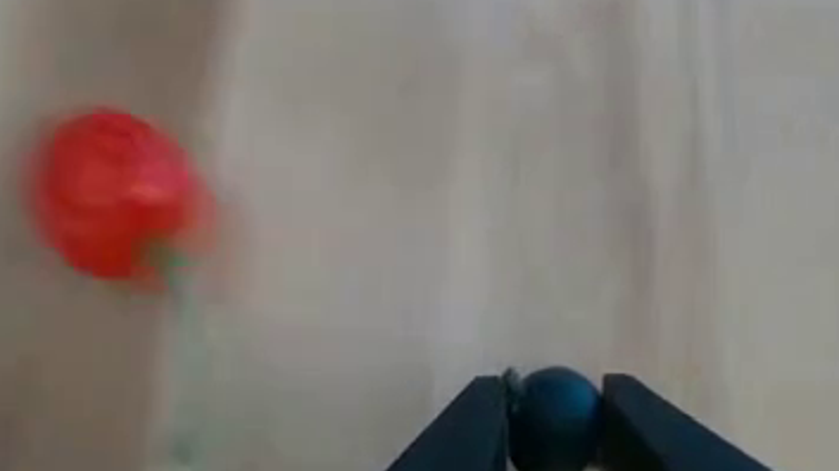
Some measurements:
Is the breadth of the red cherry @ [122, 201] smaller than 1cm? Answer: no
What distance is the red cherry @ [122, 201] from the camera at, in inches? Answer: 4.3
